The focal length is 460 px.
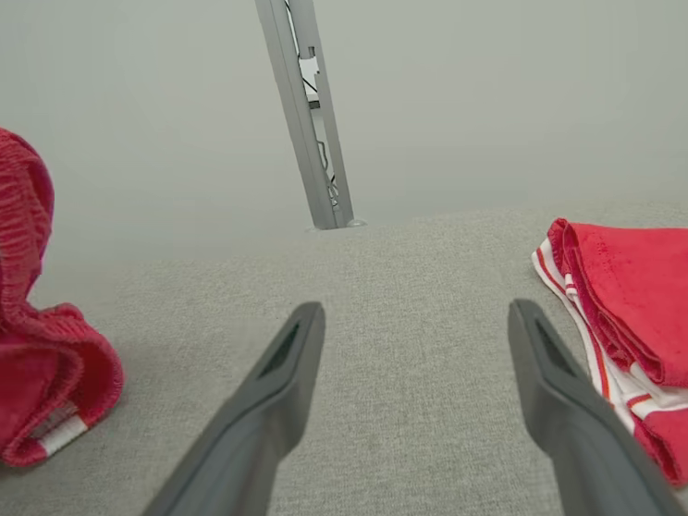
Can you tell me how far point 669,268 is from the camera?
0.238 m

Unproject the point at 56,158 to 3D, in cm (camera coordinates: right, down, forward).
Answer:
(-42.2, -14.7, 74.0)

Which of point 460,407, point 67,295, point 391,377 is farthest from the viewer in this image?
point 67,295

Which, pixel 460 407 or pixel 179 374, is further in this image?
pixel 179 374

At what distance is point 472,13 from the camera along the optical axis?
1.996 feet

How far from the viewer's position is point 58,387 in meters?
0.238

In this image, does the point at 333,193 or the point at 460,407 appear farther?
the point at 333,193

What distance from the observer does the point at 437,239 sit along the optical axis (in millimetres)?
391

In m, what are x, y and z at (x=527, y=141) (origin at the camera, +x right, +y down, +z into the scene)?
(0.283, -0.183, 0.681)

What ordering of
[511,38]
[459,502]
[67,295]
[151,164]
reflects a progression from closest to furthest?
1. [459,502]
2. [67,295]
3. [511,38]
4. [151,164]

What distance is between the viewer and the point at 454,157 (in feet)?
2.312

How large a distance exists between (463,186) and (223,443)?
2.307 feet

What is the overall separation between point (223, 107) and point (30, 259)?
1.756ft

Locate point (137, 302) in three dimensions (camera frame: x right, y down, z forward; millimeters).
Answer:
(-156, 35, 373)

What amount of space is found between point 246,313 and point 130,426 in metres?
0.100

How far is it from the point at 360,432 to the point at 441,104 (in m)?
0.566

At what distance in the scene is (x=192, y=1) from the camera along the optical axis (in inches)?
24.75

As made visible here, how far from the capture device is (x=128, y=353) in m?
0.311

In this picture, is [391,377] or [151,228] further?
[151,228]

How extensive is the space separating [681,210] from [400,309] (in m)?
0.289

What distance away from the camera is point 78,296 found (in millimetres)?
406

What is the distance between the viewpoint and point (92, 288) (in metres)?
0.416

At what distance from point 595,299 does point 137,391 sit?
26.3cm
